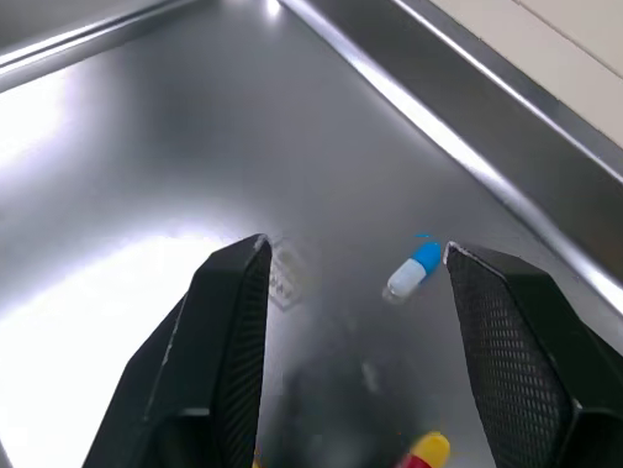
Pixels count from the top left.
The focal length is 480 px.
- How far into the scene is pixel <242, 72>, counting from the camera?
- Looks like 194 mm.
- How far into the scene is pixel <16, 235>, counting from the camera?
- Looks like 148 mm.
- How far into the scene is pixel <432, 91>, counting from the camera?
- Looks like 187 mm.
